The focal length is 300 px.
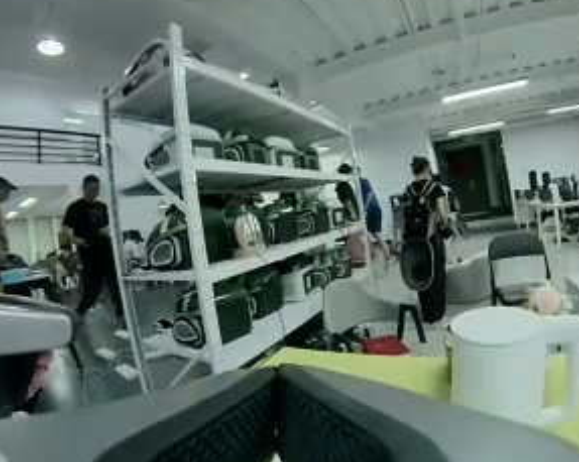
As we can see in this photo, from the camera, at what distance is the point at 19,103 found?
477.9 cm

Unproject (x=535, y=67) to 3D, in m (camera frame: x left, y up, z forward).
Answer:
(-3.727, 2.415, 3.513)

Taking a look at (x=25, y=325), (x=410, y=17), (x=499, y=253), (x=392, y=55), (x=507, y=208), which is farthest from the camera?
(x=507, y=208)

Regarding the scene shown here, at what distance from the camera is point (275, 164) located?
6.068ft

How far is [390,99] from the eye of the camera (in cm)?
473.0

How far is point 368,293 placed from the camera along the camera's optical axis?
1.682 metres

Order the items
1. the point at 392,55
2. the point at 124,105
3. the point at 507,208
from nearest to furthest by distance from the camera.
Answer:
1. the point at 124,105
2. the point at 392,55
3. the point at 507,208

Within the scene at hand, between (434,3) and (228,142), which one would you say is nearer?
(228,142)

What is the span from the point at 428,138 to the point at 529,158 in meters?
1.788

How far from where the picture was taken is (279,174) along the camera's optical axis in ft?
5.146

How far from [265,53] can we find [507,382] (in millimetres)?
2860

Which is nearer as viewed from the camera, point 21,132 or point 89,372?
point 89,372

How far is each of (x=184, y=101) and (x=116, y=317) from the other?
3167 mm

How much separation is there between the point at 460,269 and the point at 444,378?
258.8 centimetres

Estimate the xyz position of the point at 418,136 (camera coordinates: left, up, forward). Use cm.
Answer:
(-235.0, 170.6, 514.6)

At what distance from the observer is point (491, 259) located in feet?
6.973

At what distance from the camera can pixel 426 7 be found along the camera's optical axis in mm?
2270

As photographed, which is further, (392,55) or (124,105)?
(392,55)

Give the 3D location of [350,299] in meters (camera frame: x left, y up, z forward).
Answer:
(-0.334, -0.380, 1.650)

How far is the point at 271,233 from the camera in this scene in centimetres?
177.6

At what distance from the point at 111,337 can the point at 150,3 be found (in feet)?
9.229

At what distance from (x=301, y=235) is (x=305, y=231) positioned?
39 millimetres

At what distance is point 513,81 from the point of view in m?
3.207
